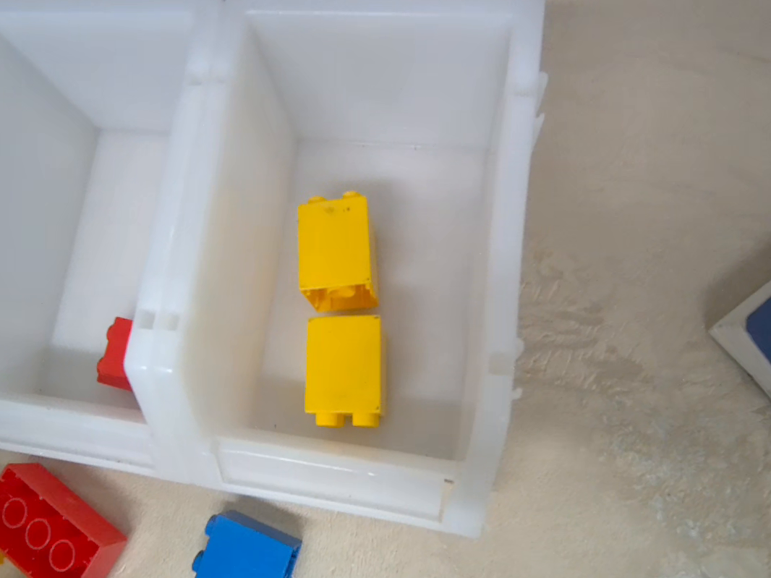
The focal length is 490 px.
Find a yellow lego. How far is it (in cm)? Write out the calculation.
Location: (337, 278)
Endpoints: (298, 255), (373, 249)
Size in the image = √((373 - 298)² + (255 - 249)²) = 75 px
True size ≈ 3.3 cm
Depth = focal length · true size / size in the image = 490 · 3.3 / 75 = 21.6 cm
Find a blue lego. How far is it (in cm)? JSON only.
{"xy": [246, 562], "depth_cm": 21.8}
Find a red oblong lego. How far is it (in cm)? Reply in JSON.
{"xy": [62, 544], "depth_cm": 22.8}
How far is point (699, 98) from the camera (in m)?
0.235
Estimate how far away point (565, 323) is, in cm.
22.7
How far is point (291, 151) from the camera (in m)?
0.248
